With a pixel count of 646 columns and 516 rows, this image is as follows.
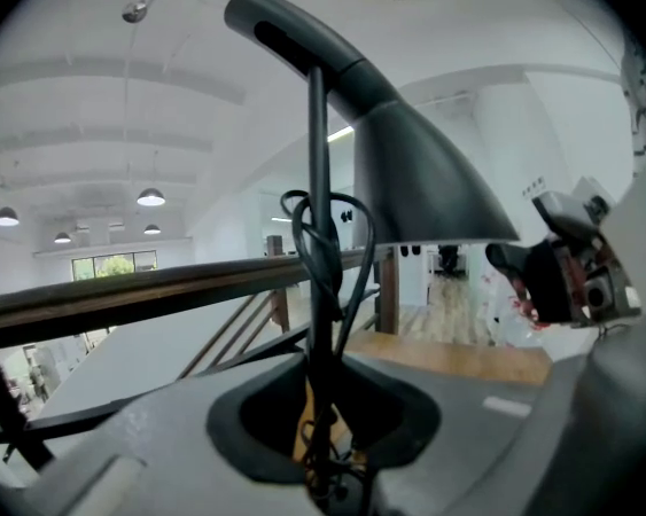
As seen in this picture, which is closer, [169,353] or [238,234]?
[169,353]

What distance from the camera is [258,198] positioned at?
318.4cm

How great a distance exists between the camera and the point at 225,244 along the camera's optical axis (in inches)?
135.63

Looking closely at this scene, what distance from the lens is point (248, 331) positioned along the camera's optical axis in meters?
1.771

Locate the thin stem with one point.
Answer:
[316,265]

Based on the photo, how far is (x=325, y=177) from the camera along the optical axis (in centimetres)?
10.0

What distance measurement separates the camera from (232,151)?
8.424 ft

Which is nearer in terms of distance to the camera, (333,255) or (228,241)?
(333,255)

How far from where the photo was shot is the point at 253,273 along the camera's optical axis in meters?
0.366

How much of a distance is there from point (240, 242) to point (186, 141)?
8.574ft

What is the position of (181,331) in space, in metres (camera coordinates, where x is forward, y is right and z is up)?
(1.257, -1.328, -0.689)

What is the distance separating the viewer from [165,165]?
9.769 feet

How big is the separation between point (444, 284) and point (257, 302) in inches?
189.72

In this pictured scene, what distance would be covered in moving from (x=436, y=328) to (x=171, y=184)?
6562 millimetres

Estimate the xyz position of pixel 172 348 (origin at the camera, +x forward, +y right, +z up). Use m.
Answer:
(1.152, -1.384, -0.822)

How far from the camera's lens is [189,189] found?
4.204 metres

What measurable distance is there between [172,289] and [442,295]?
4.423 metres

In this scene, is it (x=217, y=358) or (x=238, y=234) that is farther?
(x=238, y=234)
